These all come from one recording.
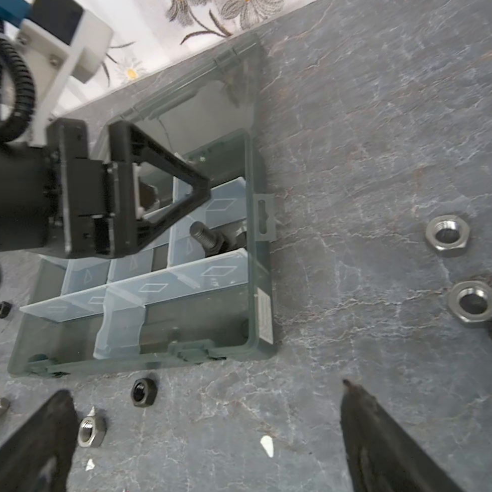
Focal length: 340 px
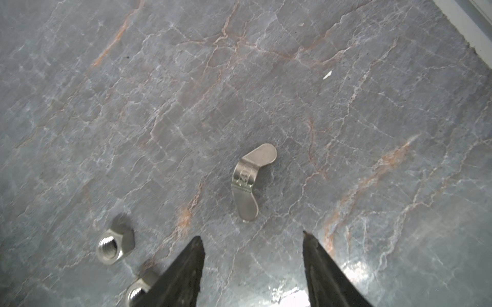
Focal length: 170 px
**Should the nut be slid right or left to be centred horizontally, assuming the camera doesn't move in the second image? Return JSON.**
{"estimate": "right"}

